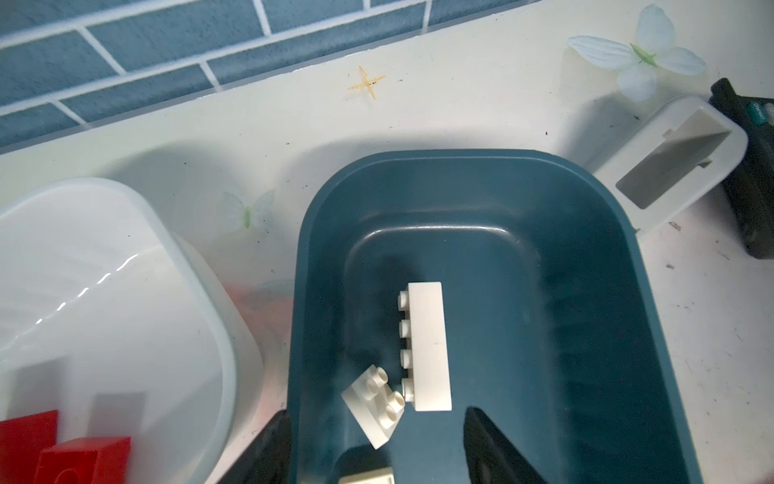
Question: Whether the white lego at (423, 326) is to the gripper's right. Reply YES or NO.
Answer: YES.

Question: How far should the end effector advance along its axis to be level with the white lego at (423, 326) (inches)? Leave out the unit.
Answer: 2.3

